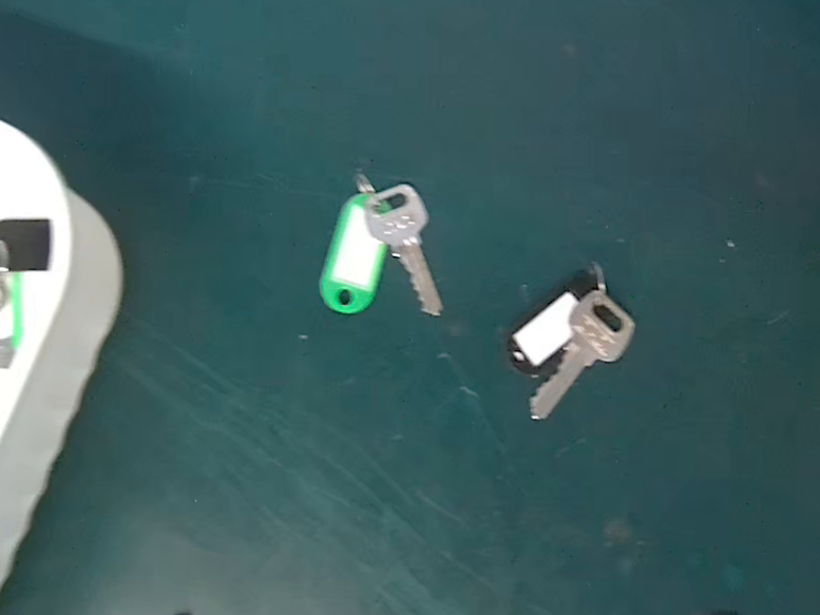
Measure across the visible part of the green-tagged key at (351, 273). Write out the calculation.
Actual size ≈ 3.8 cm
Edges: (341, 312), (367, 219)
Apparent size = sqrt((367 - 341)^2 + (312 - 219)^2) = 97 px
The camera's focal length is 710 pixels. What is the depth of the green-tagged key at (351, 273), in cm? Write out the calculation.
Depth = focal length * actual size / apparent size = 710 * 3.8 / 97 = 27.8 cm
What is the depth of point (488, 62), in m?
0.32
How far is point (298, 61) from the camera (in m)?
0.32
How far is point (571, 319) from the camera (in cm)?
29.0
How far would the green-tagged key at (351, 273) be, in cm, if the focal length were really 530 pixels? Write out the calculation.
Depth = focal length * actual size / apparent size = 530 * 3.8 / 97 = 20.8 cm
